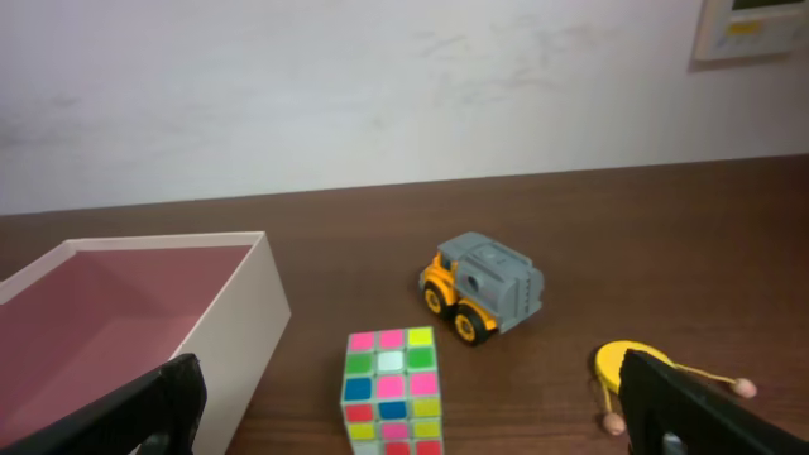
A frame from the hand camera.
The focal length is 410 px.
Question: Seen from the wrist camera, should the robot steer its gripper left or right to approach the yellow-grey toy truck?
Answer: Right.

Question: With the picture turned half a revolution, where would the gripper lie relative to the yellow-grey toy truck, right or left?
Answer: Right.

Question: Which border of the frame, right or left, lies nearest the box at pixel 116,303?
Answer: Left.

